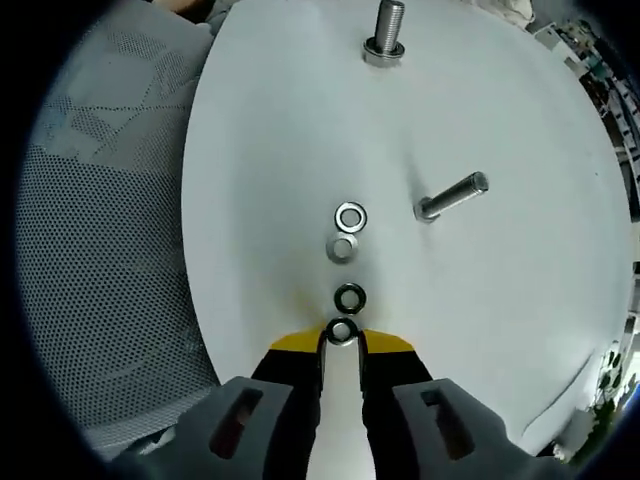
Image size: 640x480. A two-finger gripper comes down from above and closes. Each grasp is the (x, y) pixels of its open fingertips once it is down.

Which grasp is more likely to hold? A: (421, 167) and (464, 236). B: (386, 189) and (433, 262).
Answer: A

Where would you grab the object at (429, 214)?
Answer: [[411, 161], [477, 238]]

